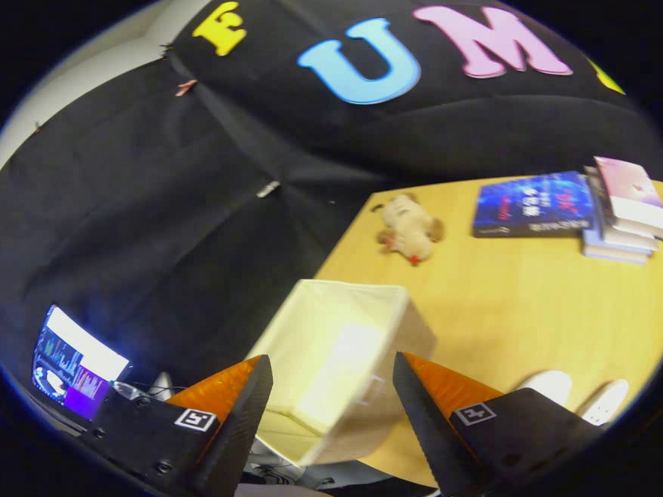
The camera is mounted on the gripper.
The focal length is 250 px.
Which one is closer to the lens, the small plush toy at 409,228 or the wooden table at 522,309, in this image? the wooden table
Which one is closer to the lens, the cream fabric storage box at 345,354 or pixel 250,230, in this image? the cream fabric storage box at 345,354
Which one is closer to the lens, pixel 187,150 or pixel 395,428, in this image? pixel 395,428
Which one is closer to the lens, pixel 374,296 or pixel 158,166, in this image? pixel 374,296
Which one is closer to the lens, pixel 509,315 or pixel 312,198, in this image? pixel 509,315
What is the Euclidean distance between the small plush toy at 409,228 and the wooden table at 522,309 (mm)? ~302 millimetres
